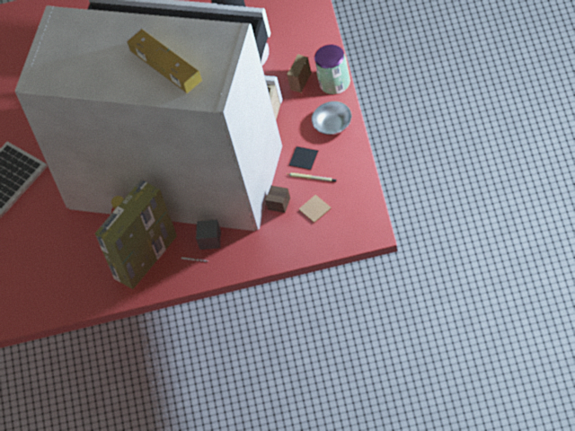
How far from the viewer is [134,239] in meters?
4.255

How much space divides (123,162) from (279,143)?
422 millimetres

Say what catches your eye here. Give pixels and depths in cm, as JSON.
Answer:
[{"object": "block", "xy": [278, 198], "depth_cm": 438.0}]

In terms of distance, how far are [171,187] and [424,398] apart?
1027 mm

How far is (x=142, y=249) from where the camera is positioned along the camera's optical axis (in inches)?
169.52

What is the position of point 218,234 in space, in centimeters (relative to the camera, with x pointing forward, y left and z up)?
(437.1, 15.9, -4.5)

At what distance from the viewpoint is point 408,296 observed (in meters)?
5.100

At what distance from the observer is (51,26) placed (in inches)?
165.76

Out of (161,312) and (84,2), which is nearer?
(84,2)

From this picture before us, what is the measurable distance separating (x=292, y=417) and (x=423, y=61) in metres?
1.198

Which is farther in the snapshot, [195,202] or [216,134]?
[195,202]

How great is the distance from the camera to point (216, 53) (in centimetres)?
409.9

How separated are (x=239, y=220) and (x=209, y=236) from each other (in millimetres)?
81

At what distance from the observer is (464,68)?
5491 millimetres

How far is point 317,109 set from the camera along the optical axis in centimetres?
452.6

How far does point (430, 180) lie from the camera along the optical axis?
5.296 meters

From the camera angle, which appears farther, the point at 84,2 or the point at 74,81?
the point at 84,2

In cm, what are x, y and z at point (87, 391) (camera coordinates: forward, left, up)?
(508.4, 53.7, -47.4)
